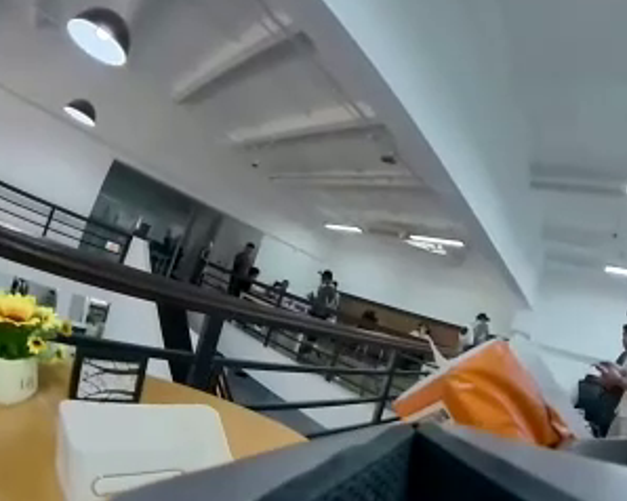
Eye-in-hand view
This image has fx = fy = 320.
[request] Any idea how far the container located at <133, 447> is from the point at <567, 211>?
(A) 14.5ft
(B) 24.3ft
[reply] A
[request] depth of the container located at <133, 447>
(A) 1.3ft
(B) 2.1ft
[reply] A
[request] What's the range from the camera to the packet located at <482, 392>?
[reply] 0.5ft
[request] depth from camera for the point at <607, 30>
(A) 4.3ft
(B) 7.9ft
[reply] A
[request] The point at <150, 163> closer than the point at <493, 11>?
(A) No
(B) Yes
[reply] A
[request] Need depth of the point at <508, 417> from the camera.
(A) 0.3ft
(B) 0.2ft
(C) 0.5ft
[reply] C
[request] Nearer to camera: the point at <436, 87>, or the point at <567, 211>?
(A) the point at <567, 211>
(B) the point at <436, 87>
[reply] B
